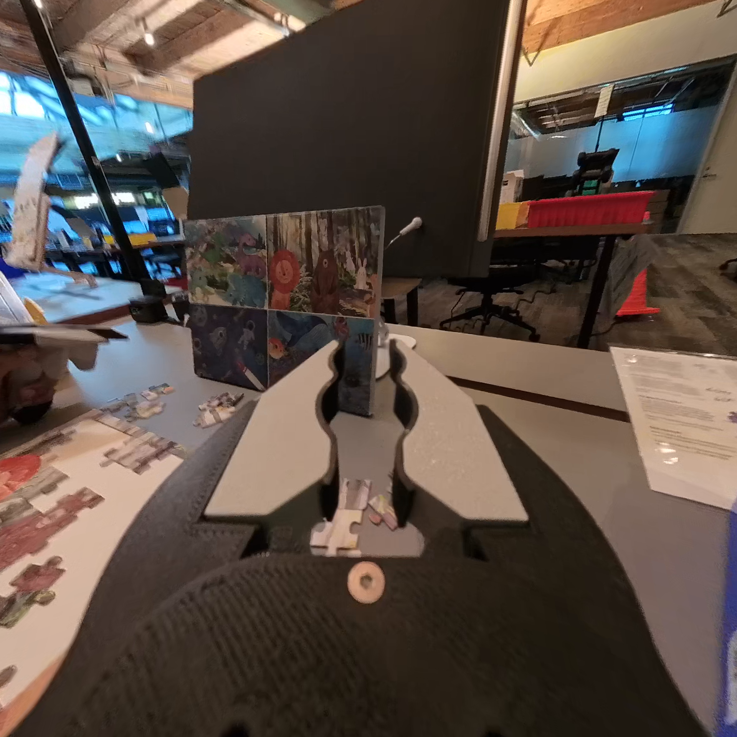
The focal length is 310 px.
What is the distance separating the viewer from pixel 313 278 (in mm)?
353

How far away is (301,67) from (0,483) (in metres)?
0.554

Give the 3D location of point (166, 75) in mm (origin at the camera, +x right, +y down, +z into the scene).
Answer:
(-3215, -4653, 4909)

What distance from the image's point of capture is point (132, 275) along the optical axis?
151.3 centimetres

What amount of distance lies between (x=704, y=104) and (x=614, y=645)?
7.132m

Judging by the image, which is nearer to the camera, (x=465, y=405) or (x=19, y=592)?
(x=465, y=405)

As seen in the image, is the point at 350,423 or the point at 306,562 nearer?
the point at 306,562

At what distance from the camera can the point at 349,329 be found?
343 mm

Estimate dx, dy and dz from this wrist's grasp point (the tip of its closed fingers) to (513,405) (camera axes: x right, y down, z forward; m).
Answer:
(0.166, 0.057, 0.201)

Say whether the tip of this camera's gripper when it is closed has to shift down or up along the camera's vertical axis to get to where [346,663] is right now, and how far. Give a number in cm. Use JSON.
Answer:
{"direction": "down", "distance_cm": 5.4}

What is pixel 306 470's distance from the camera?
0.239 feet

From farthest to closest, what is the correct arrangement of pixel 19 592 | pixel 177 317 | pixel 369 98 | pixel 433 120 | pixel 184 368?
pixel 177 317 > pixel 184 368 > pixel 369 98 > pixel 433 120 > pixel 19 592

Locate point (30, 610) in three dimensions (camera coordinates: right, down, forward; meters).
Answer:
(-0.216, 0.155, 0.198)

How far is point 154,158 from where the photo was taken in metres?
2.313

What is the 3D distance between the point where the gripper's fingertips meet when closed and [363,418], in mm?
212

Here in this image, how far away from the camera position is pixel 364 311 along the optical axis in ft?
1.087

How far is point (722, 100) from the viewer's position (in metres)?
4.066

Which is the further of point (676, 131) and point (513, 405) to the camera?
point (676, 131)

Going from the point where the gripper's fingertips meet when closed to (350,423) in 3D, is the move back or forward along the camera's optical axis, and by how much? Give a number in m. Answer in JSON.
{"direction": "forward", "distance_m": 0.192}

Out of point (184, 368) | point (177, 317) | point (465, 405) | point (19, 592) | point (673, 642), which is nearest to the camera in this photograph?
point (465, 405)

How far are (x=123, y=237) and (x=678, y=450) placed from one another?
6.535 ft

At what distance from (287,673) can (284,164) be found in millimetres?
473

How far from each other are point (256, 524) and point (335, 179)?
15.37 inches

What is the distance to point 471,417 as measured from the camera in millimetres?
89

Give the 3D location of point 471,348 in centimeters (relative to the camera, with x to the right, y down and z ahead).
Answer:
(16.6, -3.2, 49.6)

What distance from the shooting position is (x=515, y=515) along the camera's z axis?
0.210ft

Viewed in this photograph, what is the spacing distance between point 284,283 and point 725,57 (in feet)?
22.570
